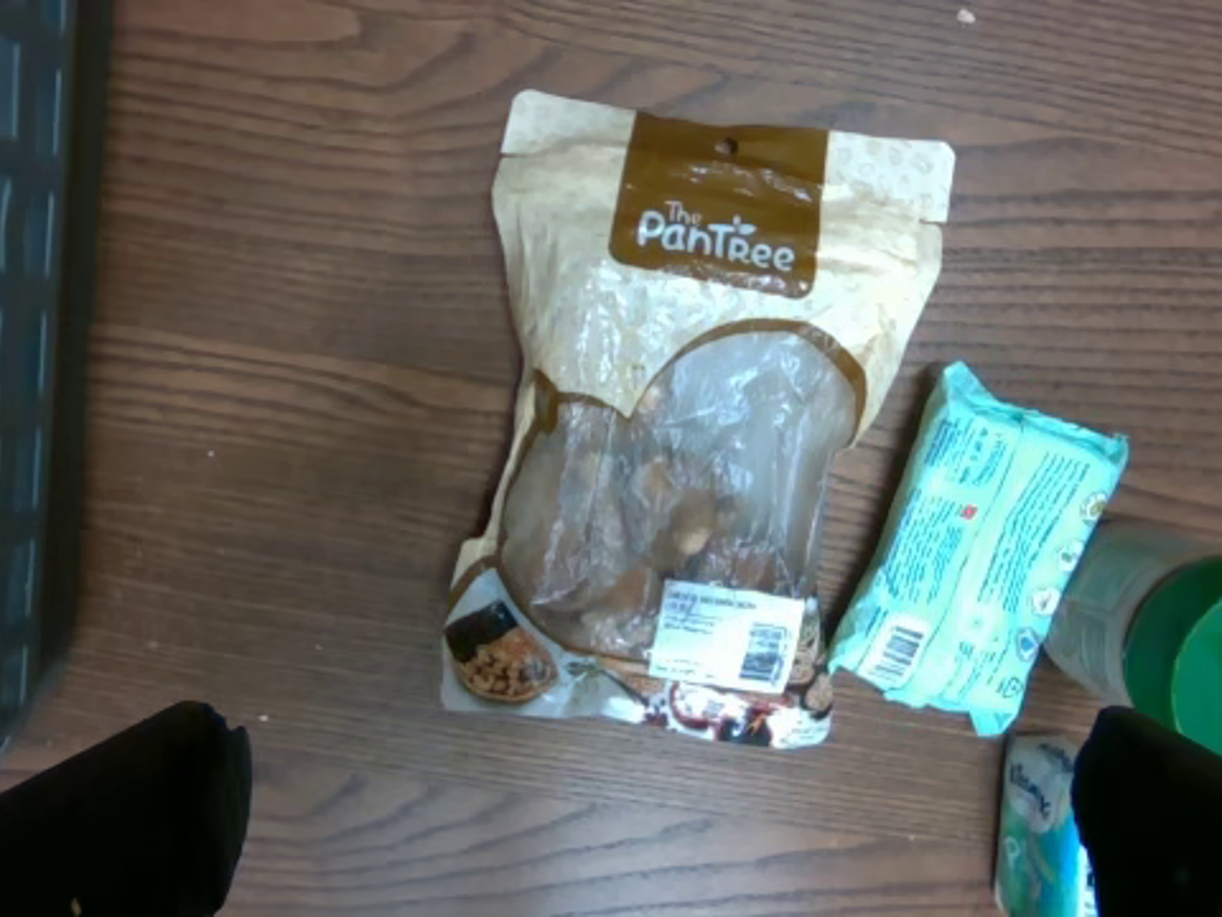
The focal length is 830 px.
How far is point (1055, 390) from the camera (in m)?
0.318
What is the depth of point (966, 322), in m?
0.313
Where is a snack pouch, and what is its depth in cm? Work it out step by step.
Location: (724, 250)
Edges: (654, 721), (729, 128)
Size in pixels = √((729 - 654)² + (721 - 128)²) = 598 px
Physical size ≈ 21.5 cm
Distance from the camera = focal length × physical size / size in pixels = 830 × 21.5 / 598 = 29.8 cm
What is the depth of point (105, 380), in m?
0.305
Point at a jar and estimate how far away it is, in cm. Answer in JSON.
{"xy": [1205, 638], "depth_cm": 24.3}
